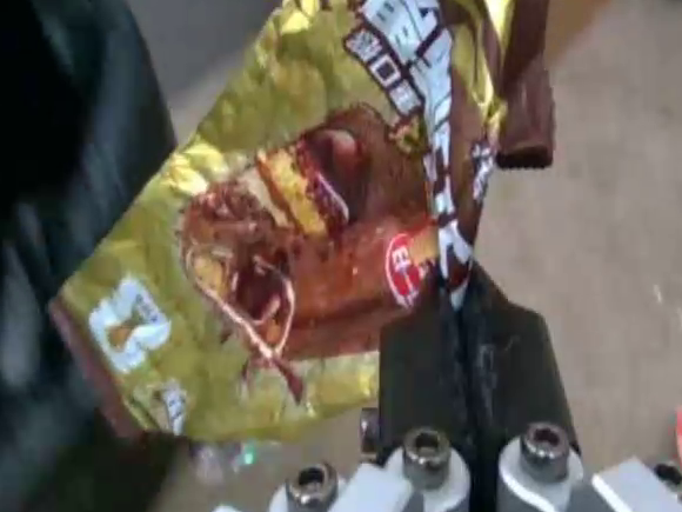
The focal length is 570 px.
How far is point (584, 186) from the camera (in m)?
0.674
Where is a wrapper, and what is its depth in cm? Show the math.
Location: (369, 31)
Edge pixels: (233, 78), (472, 255)
Apparent span = √((472 - 233)² + (255 - 78)²) = 297 px
Physical span ≈ 7.5 cm
Depth = focal length · physical span / apparent span = 570 · 7.5 / 297 = 14.4 cm
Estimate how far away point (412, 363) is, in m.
0.114
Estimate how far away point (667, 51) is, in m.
0.823
